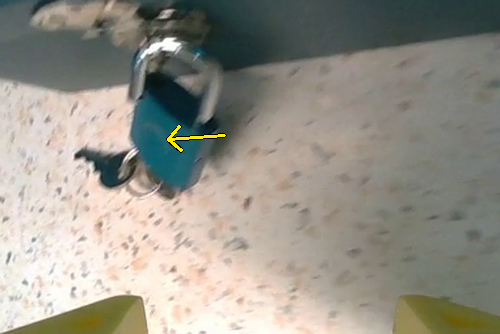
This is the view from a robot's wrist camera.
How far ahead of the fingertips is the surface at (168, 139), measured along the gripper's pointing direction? 5.0 centimetres
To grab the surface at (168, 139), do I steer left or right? left
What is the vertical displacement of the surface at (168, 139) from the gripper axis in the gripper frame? up: 1.1 centimetres
